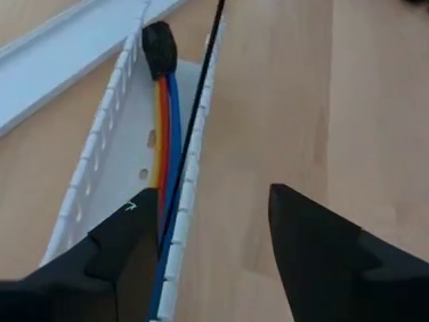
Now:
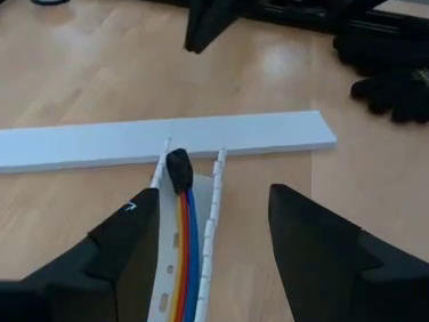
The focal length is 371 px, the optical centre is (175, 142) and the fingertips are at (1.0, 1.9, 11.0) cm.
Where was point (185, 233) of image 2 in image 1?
[164, 130]
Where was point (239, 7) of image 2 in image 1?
out of view
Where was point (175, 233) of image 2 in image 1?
[151, 131]
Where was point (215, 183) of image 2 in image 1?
[205, 79]
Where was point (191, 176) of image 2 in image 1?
[174, 59]
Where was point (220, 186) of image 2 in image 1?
[211, 84]
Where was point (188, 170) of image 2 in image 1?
[171, 51]
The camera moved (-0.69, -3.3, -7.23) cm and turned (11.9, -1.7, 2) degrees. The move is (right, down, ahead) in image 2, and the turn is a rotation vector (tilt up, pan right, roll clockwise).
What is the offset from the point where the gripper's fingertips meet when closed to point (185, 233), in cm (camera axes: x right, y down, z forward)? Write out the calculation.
Same point in image 1: (164, 130)
Lens distortion: small
With the camera's turn undone = (164, 130) rotated by (-11.9, 1.7, -2) degrees = (176, 208)
Shift in y = 208 − 233 = -25 px
Pixels from centre = 208 − 142 = 66 px
Depth = (focal length × move down − pixels from centre × move ahead) / shift = (371 × (-3.3) − 66 × (-7.23)) / (-25) = (-1224.3 − (-477.18)) / (-25) = -747.12 / (-25) = 29.9 cm
Right of the camera = (x − centre x) × depth / focal length = (185 − 175) × 29.9 / 371 = 0.8 cm
Down from the camera = (y − centre y) × depth / focal length = (233 − 142) × 29.9 / 371 = 7.3 cm
Offset = (right, down, depth) − fingertips = (0.8, 7.3, 29.9) − (1.0, 1.9, 11.0) = (-0.2, 5.4, 18.9) cm
Would the fingertips close on that exact spot? no
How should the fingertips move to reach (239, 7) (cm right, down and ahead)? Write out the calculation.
Same point in image 1: out of view, so can't triangulate
Depth by eye ≈ 30.3 cm
Right of the camera = (x − centre x) × depth / focal length = (239 − 175) × 30.3 / 371 = 5.2 cm
Down from the camera = (y − centre y) × depth / focal length = (7 − 142) × 30.3 / 371 = -11.0 cm
Offset = (right, down, depth) − fingertips = (5.2, -11.0, 30.3) − (1.0, 1.9, 11.0) = (4.2, -12.9, 19.3) cm
Would the fingertips close on that exact spot? no
